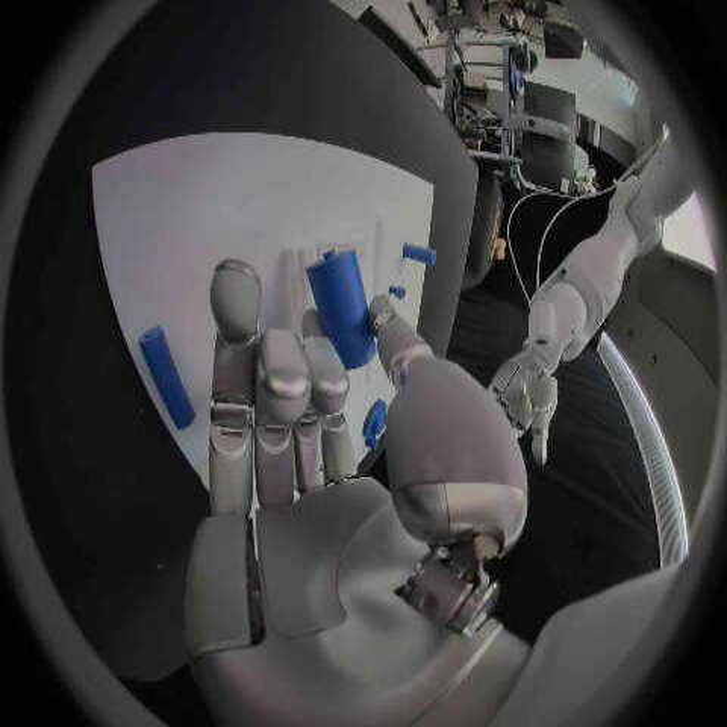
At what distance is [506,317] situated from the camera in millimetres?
2064

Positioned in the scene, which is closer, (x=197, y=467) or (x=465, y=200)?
(x=197, y=467)

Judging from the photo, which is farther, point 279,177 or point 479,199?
point 479,199

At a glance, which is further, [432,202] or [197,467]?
[432,202]

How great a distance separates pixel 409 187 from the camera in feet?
0.728

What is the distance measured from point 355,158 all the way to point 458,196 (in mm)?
369

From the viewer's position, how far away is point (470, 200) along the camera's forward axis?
1.544 ft

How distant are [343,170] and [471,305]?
251.3 centimetres

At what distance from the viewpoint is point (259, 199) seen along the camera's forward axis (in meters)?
0.105

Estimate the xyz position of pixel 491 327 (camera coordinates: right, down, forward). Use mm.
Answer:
(1397, -294, 1851)

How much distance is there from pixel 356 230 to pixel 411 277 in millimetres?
146

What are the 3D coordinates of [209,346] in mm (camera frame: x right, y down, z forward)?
(-95, -9, 111)

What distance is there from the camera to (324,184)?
0.447ft

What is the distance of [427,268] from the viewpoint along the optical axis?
35.2cm

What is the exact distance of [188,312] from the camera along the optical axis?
94 millimetres

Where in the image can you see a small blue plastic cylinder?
(341, 308)

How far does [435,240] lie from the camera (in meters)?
0.341

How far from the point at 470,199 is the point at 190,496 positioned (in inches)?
29.28
